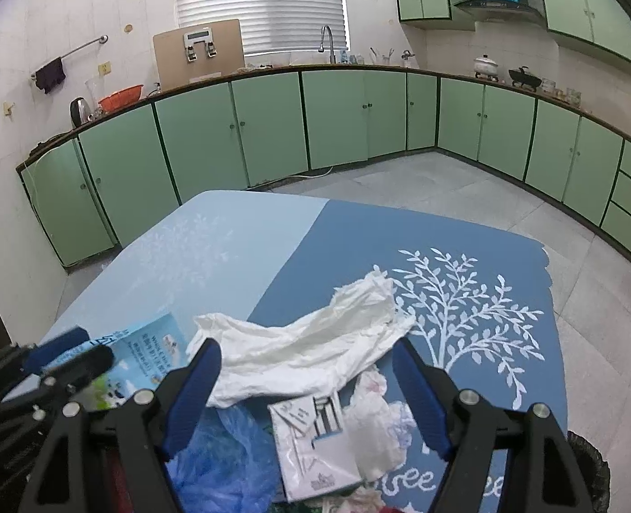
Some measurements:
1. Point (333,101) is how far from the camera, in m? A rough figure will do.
1.6
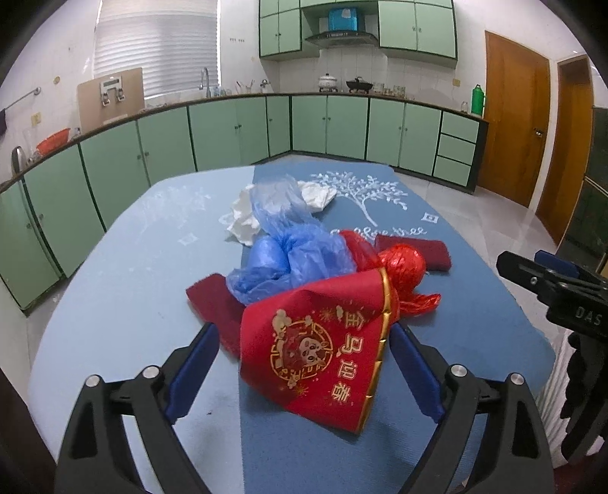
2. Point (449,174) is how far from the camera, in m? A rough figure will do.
1.8
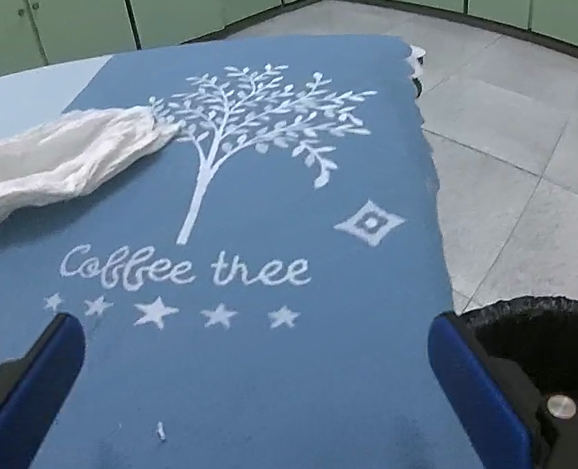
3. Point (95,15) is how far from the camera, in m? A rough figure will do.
1.5
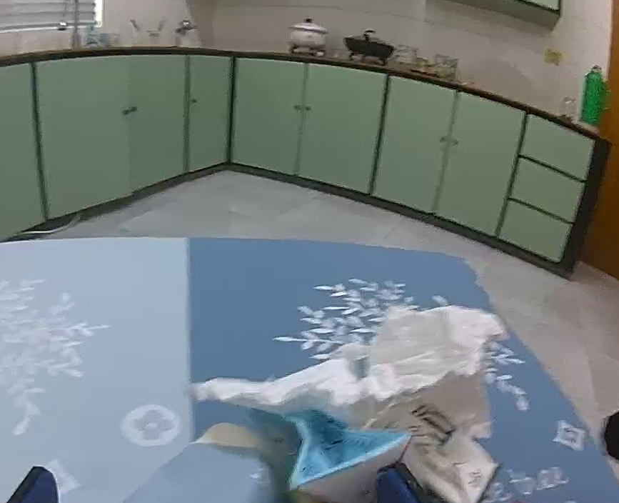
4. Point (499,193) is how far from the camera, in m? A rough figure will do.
2.1
